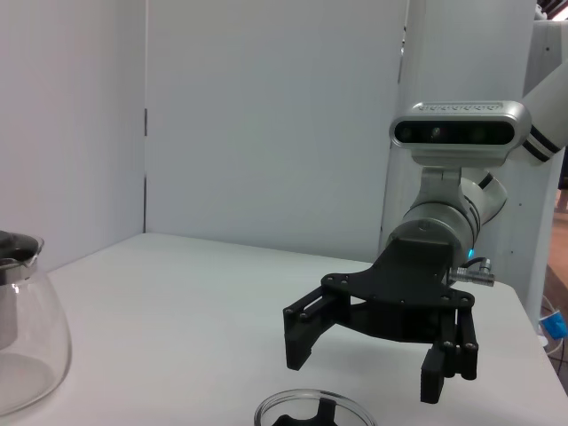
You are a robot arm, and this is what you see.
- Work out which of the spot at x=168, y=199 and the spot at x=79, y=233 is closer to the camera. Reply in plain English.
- Looks like the spot at x=79, y=233.
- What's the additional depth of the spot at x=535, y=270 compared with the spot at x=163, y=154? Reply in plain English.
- 70.3 centimeters farther.
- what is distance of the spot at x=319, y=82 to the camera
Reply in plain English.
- 84.1 centimeters or so.
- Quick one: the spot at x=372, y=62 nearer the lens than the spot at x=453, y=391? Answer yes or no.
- no
